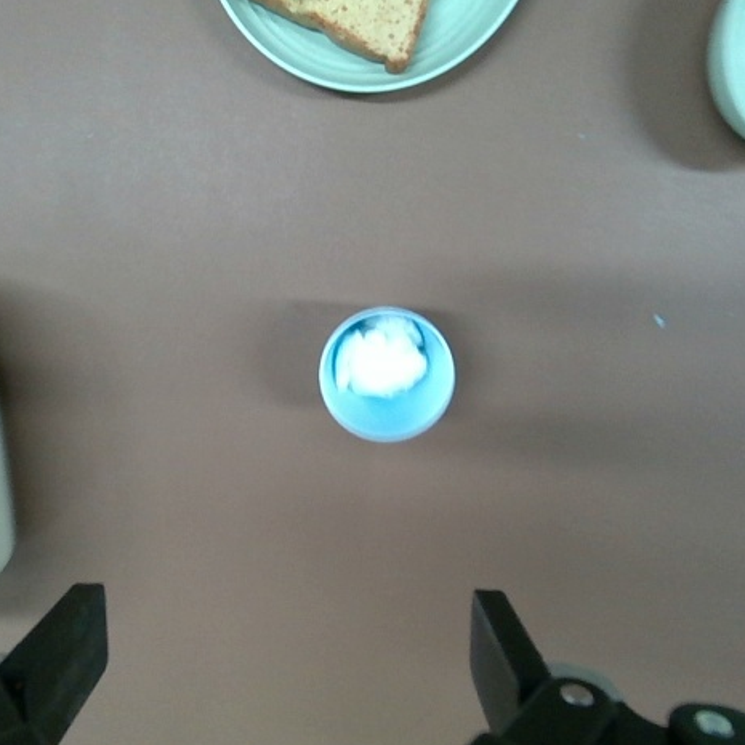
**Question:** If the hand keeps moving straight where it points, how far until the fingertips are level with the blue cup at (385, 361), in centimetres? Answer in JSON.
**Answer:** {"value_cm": 23.7}

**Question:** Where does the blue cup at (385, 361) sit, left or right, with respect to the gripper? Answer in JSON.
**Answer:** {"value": "right"}

